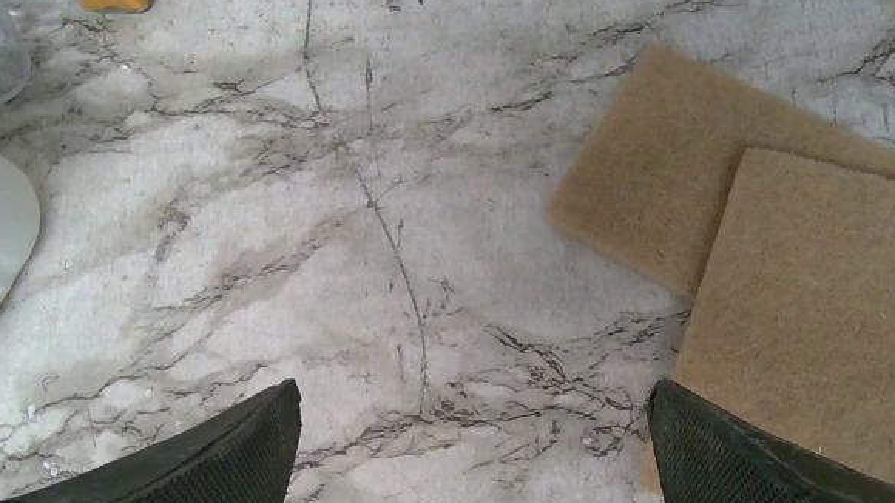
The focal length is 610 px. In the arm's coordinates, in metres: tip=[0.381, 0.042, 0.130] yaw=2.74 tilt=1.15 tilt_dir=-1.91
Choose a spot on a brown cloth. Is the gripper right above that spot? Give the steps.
Brown cloth: pixel (642, 196)
Going straight down, the gripper lands at: (508, 441)
Gap right in the picture ≈ 0.062 m
Gap up in the picture ≈ 0.102 m
Picture right, in the arm's axes = (cos(yaw), sin(yaw)) = (cos(2.74), sin(2.74)) = (-0.920, 0.391)
Picture up, in the arm's axes = (-sin(yaw), cos(yaw)) = (-0.391, -0.920)
Move = gap right × picture right + gap up × picture up = 0.062 × (-0.920, 0.391) + 0.102 × (-0.391, -0.920) = (-0.097, -0.070) m
Goal = tip + move = (0.381, 0.042) + (-0.097, -0.070) = (0.284, -0.028) m
Length of the move = √((-0.097)² + (-0.070)²) = 0.120 m
Lined up (within 0.02 m)? 0.120 ≥ 0.02, so no
